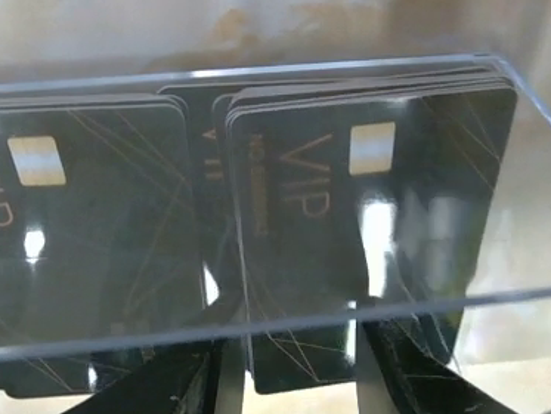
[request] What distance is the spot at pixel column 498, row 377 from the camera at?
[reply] Estimated at 19.2 centimeters.
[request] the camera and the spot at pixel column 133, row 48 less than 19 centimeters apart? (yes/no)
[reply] Yes.
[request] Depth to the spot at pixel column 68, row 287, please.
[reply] Estimated at 13.4 centimeters.
